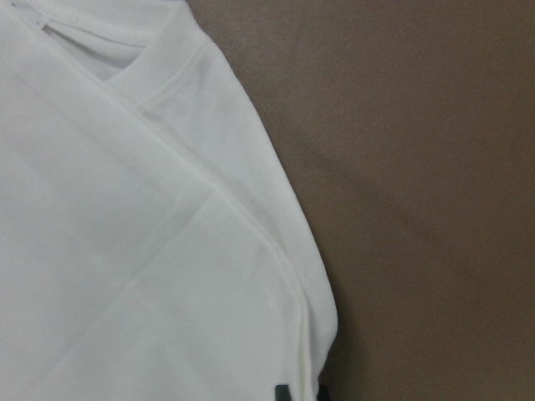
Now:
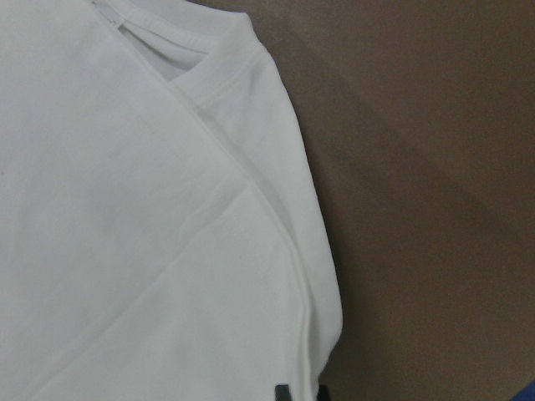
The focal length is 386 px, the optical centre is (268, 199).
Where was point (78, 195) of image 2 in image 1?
[47, 265]
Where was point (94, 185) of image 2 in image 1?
[66, 251]
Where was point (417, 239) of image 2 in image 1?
[463, 317]
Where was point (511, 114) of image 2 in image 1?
out of view
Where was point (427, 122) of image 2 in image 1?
[467, 175]
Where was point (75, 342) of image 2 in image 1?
out of view
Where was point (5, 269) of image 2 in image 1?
out of view
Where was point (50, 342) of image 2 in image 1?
out of view
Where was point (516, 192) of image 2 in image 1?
out of view
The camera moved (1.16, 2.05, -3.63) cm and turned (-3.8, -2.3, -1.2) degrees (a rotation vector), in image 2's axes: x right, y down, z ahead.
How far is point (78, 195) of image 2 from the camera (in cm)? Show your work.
Match in image 1: (47, 265)
Lens distortion: small
Without the rotation = (47, 265) rotated by (3.8, 2.3, 1.2) degrees = (68, 233)
Parallax in y = 233 − 195 = 38 px
Pixels from centre = 233 − 199 = 34 px
Depth = (focal length × move down − pixels from centre × move ahead) ÷ parallax = (386 × 2.05 − 34 × (-3.63)) ÷ 38 = (791.3 − (-123.42)) ÷ 38 = 914.72 ÷ 38 = 24.1 cm
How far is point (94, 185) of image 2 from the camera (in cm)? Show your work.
Match in image 1: (66, 251)
Lens distortion: small
Without the rotation = (66, 251) rotated by (3.8, 2.3, 1.2) degrees = (86, 220)
Parallax in y = 220 − 185 = 35 px
Pixels from centre = 220 − 199 = 21 px
Depth = (focal length × move down − pixels from centre × move ahead) ÷ parallax = (386 × 2.05 − 21 × (-3.63)) ÷ 35 = (791.3 − (-76.23)) ÷ 35 = 867.53 ÷ 35 = 24.8 cm
